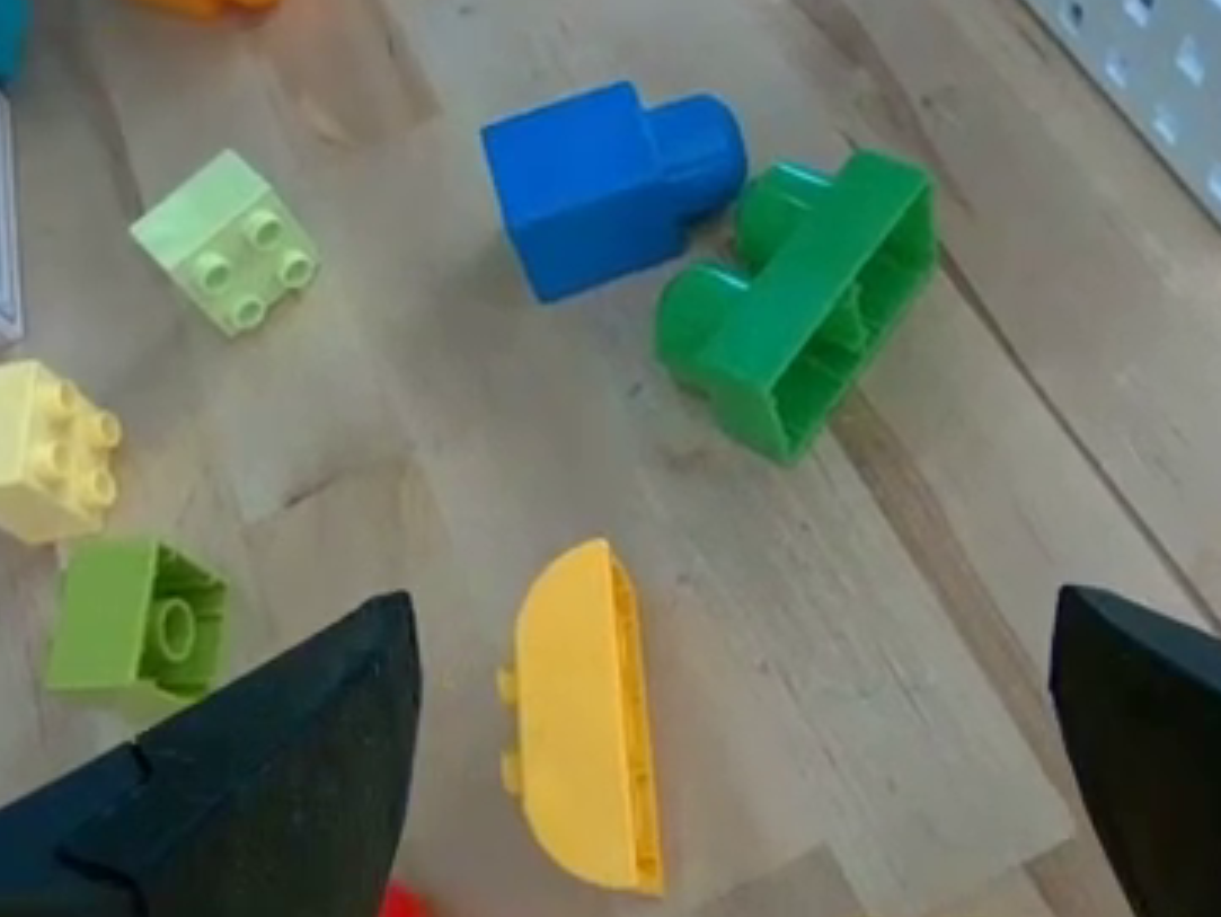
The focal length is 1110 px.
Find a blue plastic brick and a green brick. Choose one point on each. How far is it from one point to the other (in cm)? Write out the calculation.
Blue plastic brick: pixel (613, 170), depth: about 25.0 cm
Green brick: pixel (772, 333), depth: about 22.5 cm
Gap across the image: about 5.2 cm
Depth gap = 25.0 - 22.5 = 2.5 cm
Distance = sqrt(gap across the image^2 + depth gap^2) = sqrt(5.2^2 + 2.5^2) = 5.8 cm
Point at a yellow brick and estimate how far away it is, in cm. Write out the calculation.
Pixel: (28, 468)
Opposite edges: (20, 538), (44, 371)
Size in pixels = sqrt((44 - 20)^2 + (538 - 371)^2) = 169 px
True size: about 4.0 cm
Distance from the camera = focal length * true size / size in pixels = 1110 * 4.0 / 169 = 26.3 cm
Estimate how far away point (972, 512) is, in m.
0.236
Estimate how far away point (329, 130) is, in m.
0.310
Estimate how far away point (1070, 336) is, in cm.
25.0
